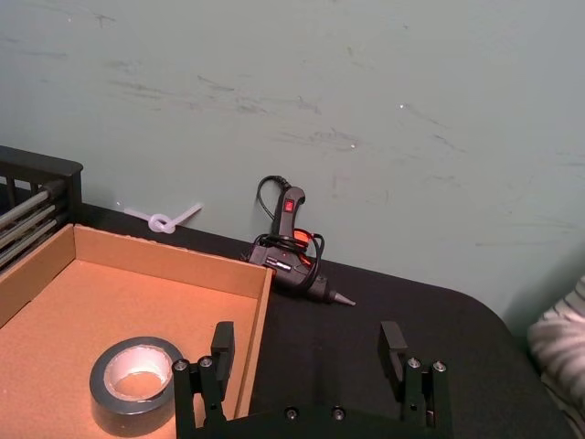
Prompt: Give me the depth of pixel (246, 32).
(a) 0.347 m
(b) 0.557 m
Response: a

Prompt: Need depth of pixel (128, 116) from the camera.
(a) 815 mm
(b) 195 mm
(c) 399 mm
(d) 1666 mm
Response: c

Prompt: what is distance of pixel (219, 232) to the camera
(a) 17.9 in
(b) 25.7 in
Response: a

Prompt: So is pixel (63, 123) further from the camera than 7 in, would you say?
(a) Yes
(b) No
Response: a

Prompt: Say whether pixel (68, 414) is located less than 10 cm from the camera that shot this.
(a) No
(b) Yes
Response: a

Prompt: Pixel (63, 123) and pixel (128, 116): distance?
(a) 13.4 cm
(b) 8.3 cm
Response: b

